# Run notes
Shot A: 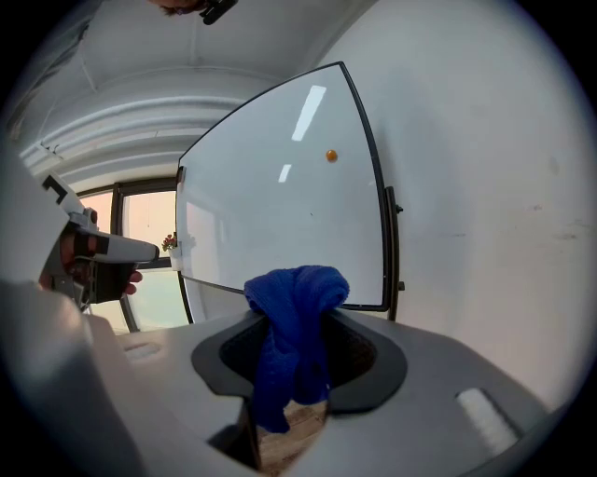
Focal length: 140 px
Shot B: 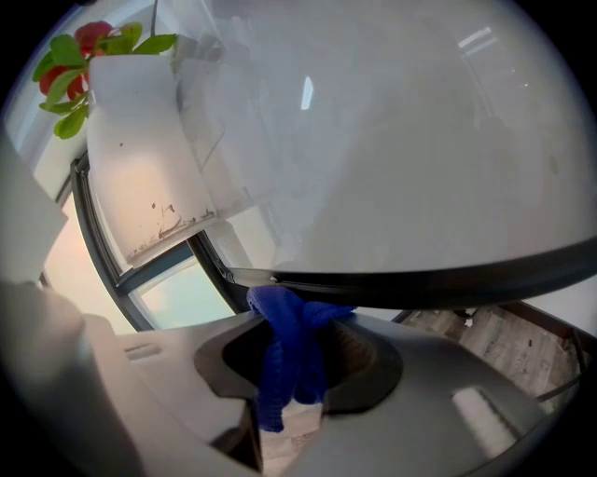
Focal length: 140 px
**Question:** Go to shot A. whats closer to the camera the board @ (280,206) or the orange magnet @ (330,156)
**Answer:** Between the board @ (280,206) and the orange magnet @ (330,156), the one closer to the camera is the orange magnet.

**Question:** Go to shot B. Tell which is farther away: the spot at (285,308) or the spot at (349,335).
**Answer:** When the spot at (285,308) and the spot at (349,335) are compared by camera distance, the farther is the spot at (285,308).

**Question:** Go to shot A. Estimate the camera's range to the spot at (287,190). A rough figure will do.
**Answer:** Seen from the camera, the spot at (287,190) lies at a depth of 17 inches.

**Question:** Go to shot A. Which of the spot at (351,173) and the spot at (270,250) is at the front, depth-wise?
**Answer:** Between the spot at (351,173) and the spot at (270,250), the one more in the foreground is the spot at (351,173).

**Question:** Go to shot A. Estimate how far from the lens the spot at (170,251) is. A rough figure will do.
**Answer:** From the lens, the spot at (170,251) is about 30 inches away.

